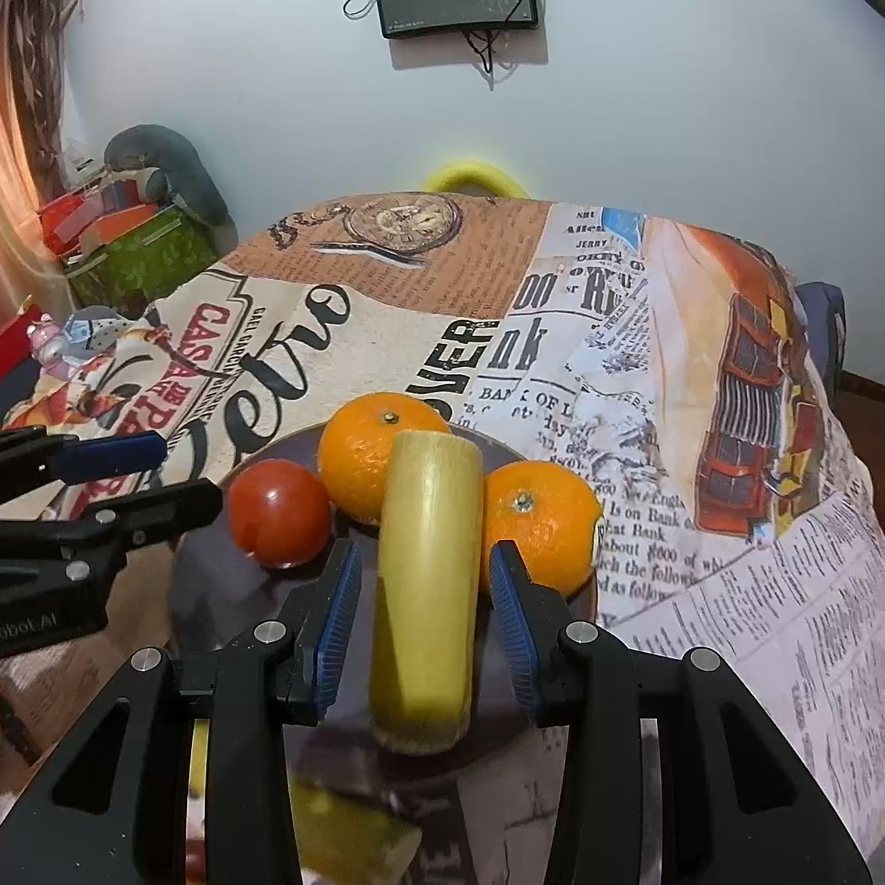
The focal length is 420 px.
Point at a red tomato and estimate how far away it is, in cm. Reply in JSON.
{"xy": [279, 512], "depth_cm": 16.8}
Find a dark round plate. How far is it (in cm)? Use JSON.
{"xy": [210, 586], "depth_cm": 17.3}
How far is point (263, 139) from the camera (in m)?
1.013
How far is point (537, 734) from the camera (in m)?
0.133
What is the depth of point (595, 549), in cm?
15.0
